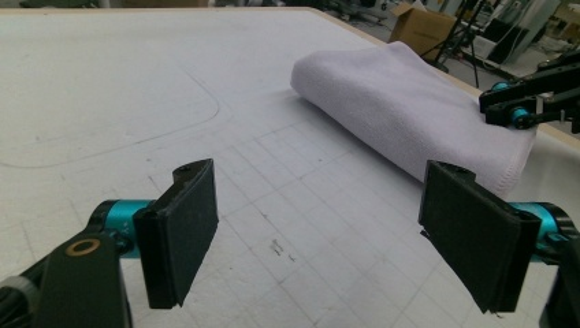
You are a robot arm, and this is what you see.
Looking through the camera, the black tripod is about 255.5 cm away.
